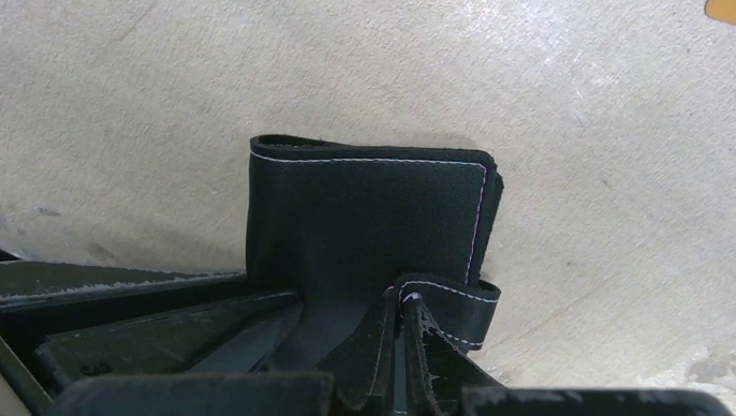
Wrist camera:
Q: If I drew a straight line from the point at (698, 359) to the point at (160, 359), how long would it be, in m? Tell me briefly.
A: About 0.193 metres, straight-line.
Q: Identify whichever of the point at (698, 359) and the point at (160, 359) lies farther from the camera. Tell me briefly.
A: My answer is the point at (698, 359).
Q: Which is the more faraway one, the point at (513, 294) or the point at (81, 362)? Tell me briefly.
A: The point at (513, 294).
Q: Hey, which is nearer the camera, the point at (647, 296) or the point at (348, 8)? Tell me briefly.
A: The point at (348, 8), I think.
